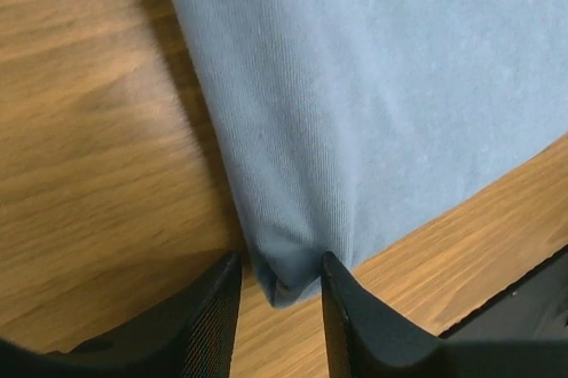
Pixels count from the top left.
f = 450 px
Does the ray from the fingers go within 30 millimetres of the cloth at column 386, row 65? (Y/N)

N

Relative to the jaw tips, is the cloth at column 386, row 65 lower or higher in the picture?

higher

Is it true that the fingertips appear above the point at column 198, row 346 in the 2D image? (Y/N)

Y

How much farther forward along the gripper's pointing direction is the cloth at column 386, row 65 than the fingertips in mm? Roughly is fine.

42 millimetres

